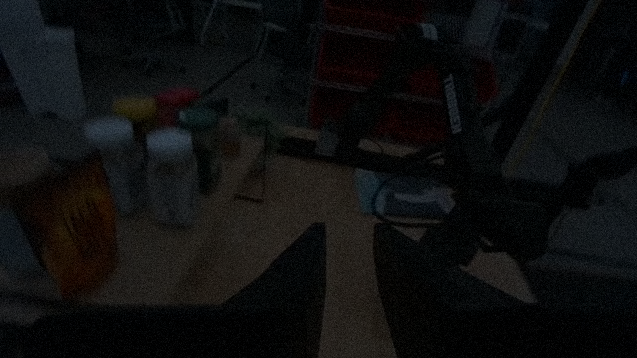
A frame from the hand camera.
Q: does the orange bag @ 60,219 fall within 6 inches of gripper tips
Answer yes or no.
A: No
